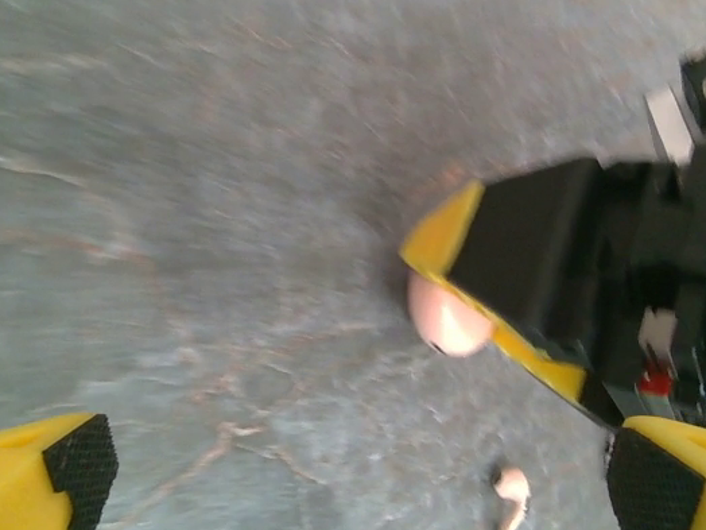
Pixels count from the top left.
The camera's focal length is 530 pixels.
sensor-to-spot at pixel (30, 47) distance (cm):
13.8
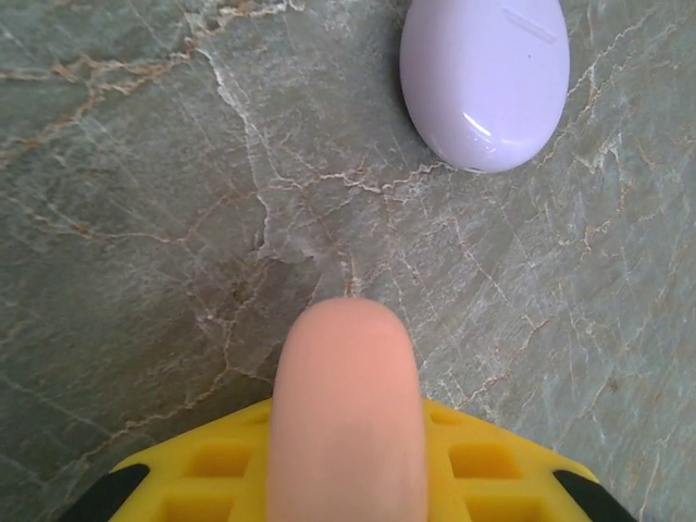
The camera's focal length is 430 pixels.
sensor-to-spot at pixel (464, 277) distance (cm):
12.3
